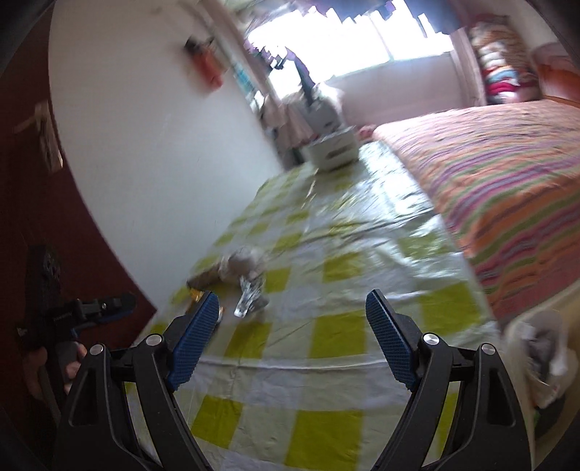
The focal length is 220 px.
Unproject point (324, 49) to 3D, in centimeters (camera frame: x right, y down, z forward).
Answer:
(38.6, -224.0, 191.2)

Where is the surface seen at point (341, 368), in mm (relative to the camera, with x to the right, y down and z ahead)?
(43, 114, 167)

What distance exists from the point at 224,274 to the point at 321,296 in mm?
184

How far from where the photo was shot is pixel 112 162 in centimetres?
50.4

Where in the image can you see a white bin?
[544, 366]

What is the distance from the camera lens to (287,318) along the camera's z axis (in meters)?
0.253

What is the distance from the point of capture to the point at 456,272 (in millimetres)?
188

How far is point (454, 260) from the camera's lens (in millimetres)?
202

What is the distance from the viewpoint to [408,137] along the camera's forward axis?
77.9 centimetres

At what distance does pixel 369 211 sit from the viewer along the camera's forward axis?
0.391 m

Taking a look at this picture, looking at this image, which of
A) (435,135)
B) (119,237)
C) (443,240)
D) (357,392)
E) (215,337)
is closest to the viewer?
(357,392)

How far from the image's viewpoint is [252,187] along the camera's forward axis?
1.273 m

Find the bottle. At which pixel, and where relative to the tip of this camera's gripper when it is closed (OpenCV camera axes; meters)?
(250, 294), offset (-0.062, 0.045, 0.185)

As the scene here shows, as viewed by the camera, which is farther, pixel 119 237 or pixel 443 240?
pixel 119 237

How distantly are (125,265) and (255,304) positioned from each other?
0.484 metres

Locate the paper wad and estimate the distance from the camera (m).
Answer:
[244,264], 0.350 m

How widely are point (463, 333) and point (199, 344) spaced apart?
0.638 ft

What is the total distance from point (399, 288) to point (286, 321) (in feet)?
0.442

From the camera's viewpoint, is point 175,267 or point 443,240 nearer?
point 443,240

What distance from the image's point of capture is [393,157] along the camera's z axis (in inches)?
24.22
